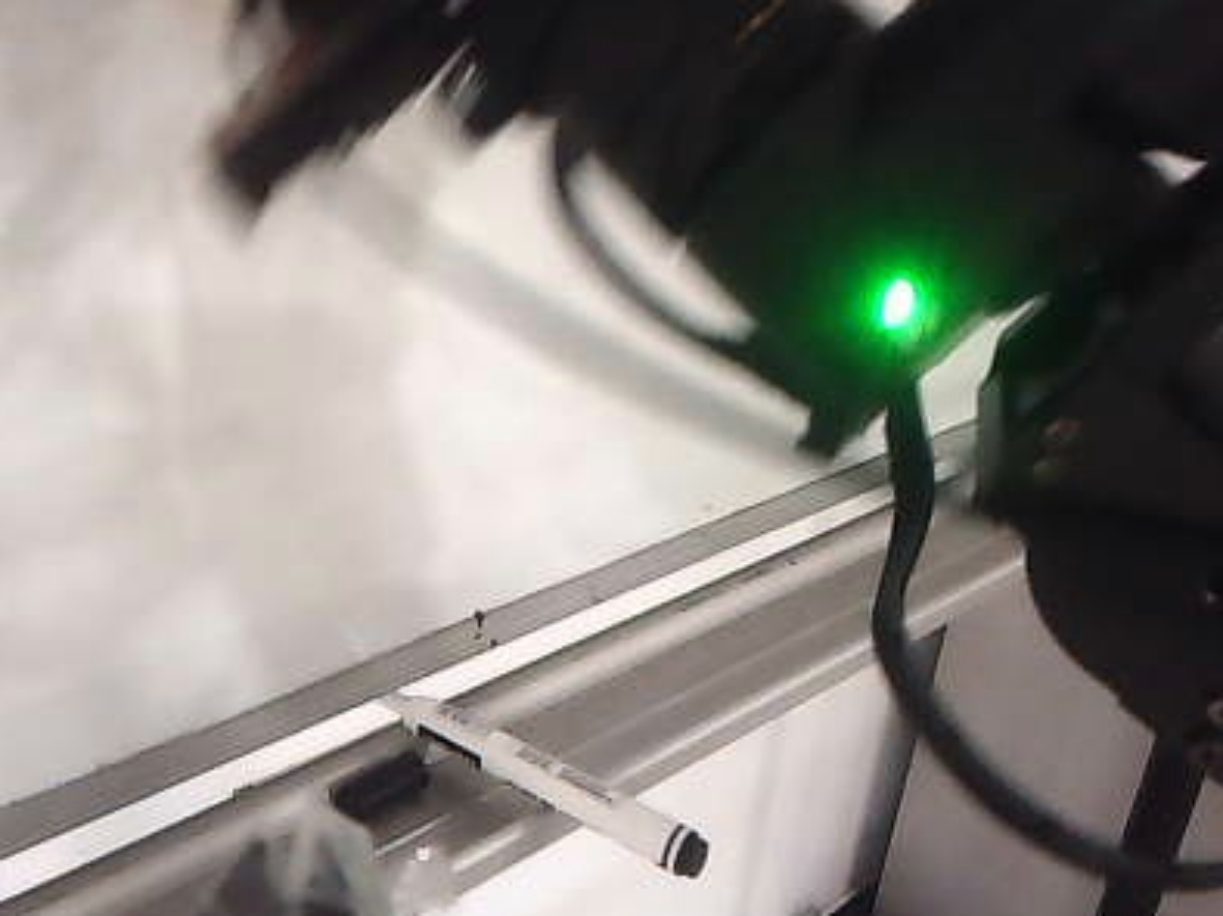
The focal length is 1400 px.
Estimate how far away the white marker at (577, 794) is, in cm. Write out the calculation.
Real size: about 11.9 cm
Edges: (399, 696), (704, 864)
Size in the image = sqrt((704 - 399)^2 + (864 - 696)^2) = 348 px
Depth = focal length * real size / size in the image = 1400 * 11.9 / 348 = 47.9 cm
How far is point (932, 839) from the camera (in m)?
1.503
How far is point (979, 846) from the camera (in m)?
1.439
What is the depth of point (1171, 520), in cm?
23.2
